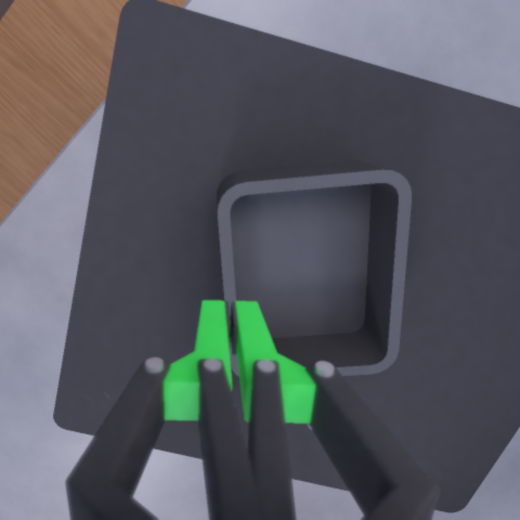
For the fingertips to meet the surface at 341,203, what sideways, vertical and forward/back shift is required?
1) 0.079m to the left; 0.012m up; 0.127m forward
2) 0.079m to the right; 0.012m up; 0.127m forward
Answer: 2
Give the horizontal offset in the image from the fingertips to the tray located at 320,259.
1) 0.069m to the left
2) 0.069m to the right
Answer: 2
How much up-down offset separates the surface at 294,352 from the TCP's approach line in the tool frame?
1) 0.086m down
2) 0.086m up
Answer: 1
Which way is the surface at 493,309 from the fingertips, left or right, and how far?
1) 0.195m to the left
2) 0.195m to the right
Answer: 2
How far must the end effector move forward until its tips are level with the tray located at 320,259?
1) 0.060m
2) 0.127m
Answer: 2
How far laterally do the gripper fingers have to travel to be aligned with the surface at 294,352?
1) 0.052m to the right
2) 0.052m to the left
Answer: 1
